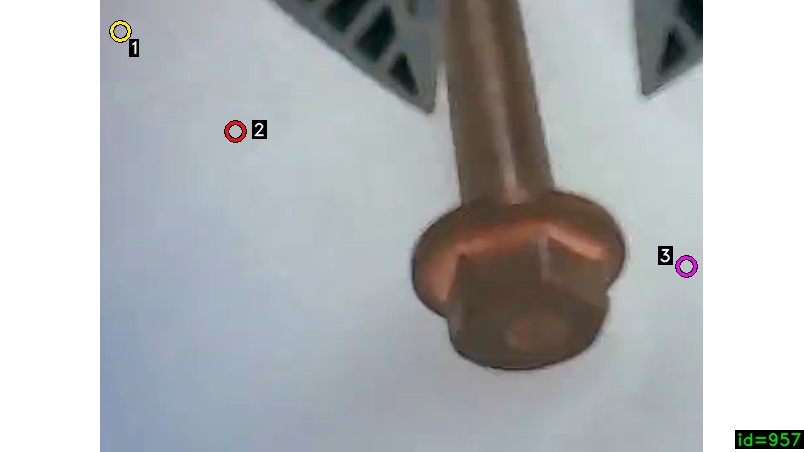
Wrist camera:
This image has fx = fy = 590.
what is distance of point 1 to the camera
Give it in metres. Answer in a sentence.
The distance from the camera to point 1 is 0.138 meters.
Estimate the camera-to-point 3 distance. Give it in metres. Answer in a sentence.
Point 3 has a depth from the camera of 0.154 meters.
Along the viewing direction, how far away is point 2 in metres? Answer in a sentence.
Point 2 has a depth from the camera of 0.149 meters.
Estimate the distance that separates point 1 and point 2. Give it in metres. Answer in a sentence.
Taking depth into account, point 1 and point 2 are 0.034 meters apart.
